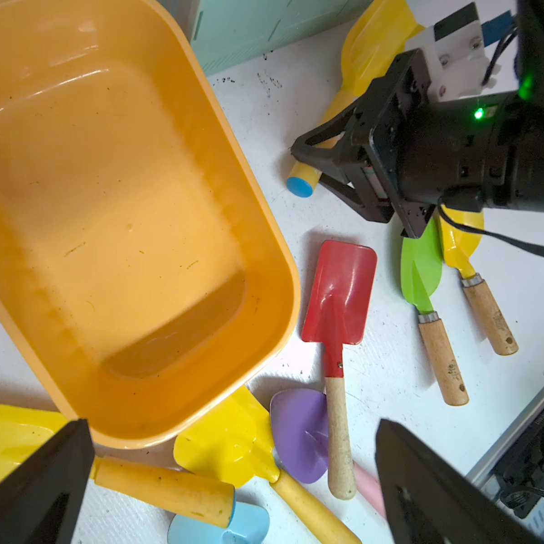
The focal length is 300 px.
(1) How far forward is the yellow blade at (225, 446), measured from the fingertips along where the gripper points in cm? Spell it out.
Solution: ten centimetres
(2) How far forward is the orange storage box at (61, 142), measured from the fingertips along where the gripper points in cm? Spell it out.
Solution: seventeen centimetres
(3) To line the tool tip up with the yellow blade at (225, 446), do you move up or down in the image?
Solution: down
(4) Should the hand be moved left or right to match up with the orange storage box at (61, 142)?
Solution: left
